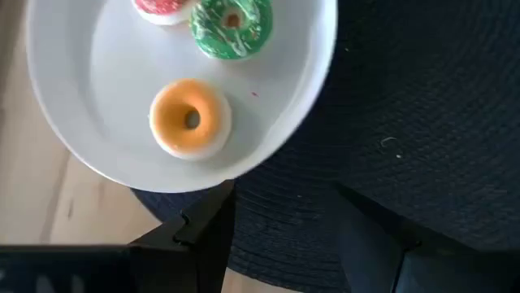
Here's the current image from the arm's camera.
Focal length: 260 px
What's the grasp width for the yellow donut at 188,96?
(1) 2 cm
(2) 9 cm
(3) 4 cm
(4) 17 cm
(3)
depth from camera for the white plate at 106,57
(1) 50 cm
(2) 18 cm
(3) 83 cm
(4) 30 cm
(2)
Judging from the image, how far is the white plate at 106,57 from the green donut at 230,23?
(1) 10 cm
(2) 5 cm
(1)
